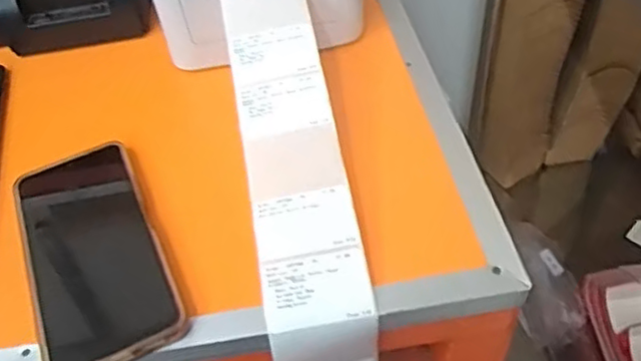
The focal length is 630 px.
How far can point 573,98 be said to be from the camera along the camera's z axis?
1.178 m

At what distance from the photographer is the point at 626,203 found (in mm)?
1400

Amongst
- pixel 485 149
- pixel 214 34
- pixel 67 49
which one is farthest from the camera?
pixel 485 149

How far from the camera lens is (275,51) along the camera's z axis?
447mm

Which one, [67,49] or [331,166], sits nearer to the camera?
[331,166]

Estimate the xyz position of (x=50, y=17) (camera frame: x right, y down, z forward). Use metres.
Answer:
(-0.239, -0.144, 0.535)

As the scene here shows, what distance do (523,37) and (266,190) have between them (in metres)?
0.763

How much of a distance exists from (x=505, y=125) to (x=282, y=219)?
0.872 metres

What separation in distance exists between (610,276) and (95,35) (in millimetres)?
873

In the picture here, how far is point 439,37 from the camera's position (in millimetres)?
1119

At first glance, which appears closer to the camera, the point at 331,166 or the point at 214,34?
the point at 331,166

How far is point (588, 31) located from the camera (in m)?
1.053

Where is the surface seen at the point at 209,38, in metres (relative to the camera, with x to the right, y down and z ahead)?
(-0.091, -0.116, 0.499)

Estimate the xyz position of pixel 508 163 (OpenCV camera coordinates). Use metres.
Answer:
(0.357, -0.037, 1.228)

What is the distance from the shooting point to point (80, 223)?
1.333m

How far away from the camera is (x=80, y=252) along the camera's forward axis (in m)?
1.358

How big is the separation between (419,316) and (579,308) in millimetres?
835

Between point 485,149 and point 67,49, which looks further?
point 485,149

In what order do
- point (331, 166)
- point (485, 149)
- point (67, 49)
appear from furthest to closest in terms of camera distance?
point (485, 149)
point (67, 49)
point (331, 166)

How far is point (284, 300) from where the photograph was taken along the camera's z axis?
37.3 cm

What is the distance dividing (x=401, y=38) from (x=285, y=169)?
0.621ft

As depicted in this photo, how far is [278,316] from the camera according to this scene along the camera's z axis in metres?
0.371

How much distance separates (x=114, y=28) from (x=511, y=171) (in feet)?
2.945
